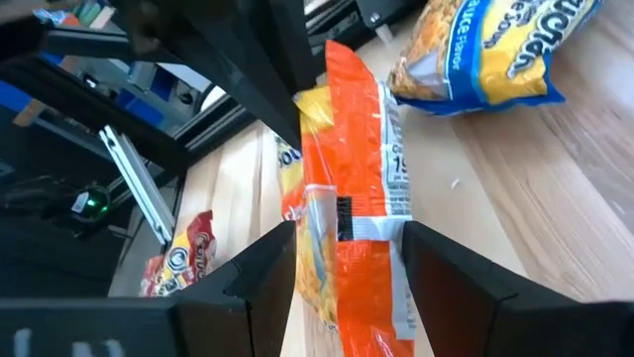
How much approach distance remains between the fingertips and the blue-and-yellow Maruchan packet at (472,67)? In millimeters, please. Roughly 90 mm
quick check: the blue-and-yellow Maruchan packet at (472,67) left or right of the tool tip Right
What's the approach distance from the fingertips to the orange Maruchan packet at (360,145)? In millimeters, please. Roughly 12 mm
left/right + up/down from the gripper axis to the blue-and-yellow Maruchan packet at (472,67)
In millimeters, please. 71 mm to the right, 52 mm up
